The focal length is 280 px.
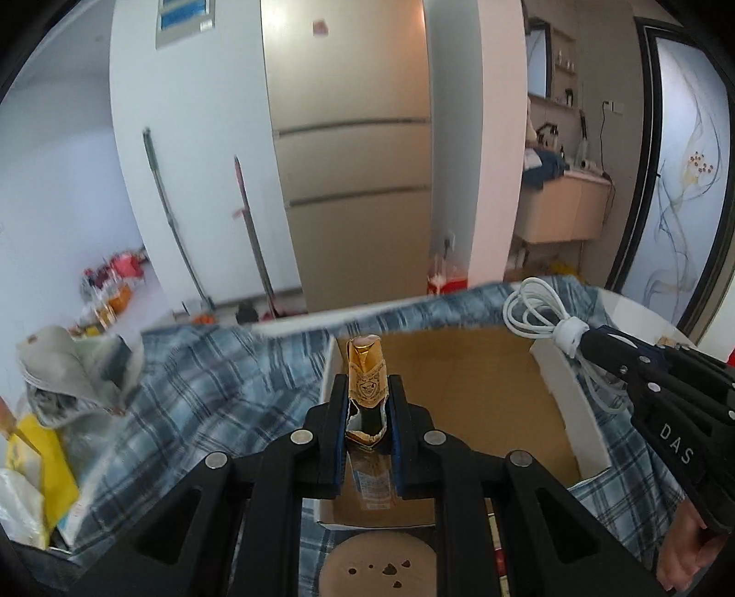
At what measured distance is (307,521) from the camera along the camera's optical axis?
0.17 meters

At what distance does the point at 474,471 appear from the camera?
0.06 metres

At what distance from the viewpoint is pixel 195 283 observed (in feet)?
4.73

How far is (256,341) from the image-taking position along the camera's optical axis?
331mm

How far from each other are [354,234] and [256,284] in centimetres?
84.9

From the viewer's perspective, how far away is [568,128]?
4.015ft

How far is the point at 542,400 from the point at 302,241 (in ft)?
2.89

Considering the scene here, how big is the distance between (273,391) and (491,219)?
1.18 metres

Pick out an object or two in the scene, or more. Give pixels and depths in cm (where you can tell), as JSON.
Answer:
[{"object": "open cardboard box", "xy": [569, 404], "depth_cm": 21.4}, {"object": "cable", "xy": [532, 308]}, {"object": "grey cloth", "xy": [69, 367]}, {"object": "yellow bag", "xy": [42, 468]}]

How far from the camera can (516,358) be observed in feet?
0.95

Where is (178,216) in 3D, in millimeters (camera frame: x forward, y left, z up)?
(1193, 996, 491)

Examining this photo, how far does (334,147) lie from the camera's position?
2.536 ft

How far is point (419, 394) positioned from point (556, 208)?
54.45 inches

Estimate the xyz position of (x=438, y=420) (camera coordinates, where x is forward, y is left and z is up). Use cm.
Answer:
(24.3, -6.6, -10.3)

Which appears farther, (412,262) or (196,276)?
(196,276)

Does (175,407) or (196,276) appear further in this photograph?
(196,276)

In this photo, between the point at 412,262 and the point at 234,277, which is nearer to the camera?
the point at 412,262

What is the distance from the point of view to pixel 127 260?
1.85m
